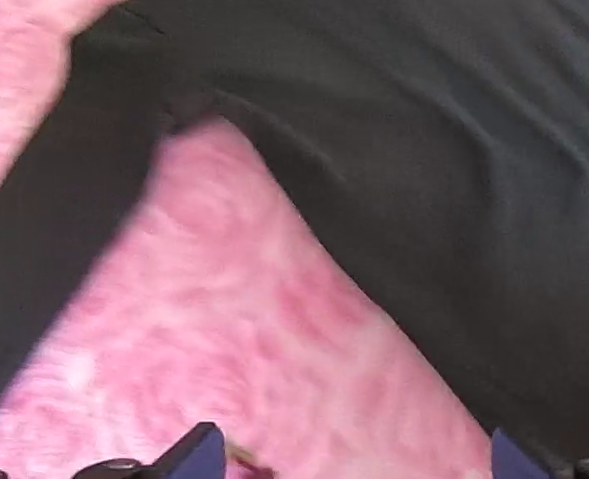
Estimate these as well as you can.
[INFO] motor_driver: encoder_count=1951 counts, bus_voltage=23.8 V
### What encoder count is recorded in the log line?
1951 counts

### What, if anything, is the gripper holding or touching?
The gripper does not appear to be holding anything.

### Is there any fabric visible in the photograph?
Yes, fabric is visible in the photograph.

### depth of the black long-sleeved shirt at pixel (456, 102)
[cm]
37.4

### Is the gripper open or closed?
It is open.

